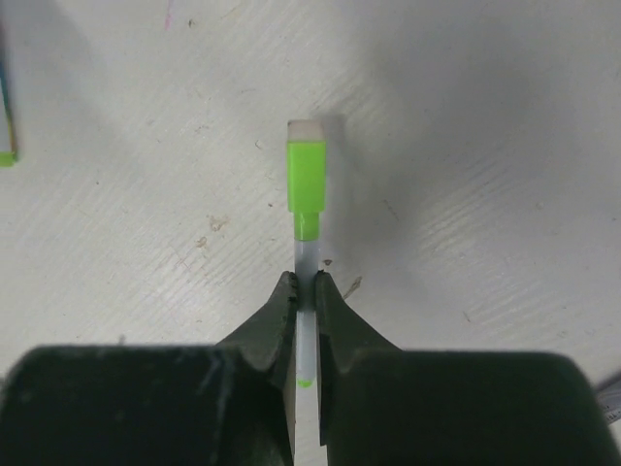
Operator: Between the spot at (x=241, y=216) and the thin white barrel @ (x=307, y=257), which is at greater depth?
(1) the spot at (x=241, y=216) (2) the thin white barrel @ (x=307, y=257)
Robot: (1) the spot at (x=241, y=216)
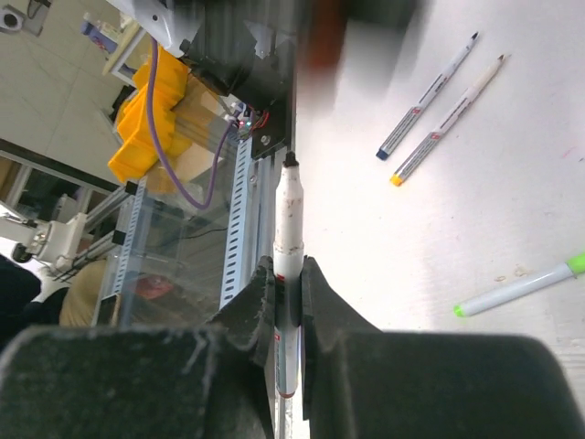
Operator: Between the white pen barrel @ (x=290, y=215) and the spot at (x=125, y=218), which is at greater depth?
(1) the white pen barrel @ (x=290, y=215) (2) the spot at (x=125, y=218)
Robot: (2) the spot at (x=125, y=218)
